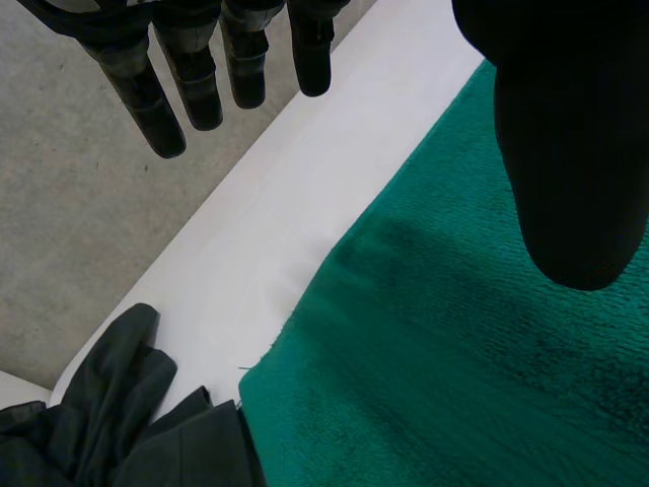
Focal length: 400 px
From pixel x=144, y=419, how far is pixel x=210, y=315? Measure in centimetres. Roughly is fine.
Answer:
It comes to 10 centimetres.
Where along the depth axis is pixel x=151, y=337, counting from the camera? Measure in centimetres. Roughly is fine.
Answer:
About 42 centimetres from the camera.
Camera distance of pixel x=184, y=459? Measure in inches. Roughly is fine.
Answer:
It's 8 inches away.
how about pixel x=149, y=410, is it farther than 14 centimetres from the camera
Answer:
Yes
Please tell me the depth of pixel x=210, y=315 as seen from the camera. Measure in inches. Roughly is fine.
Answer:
It's roughly 14 inches from the lens.
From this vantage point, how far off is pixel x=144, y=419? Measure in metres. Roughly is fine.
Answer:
About 0.30 metres.
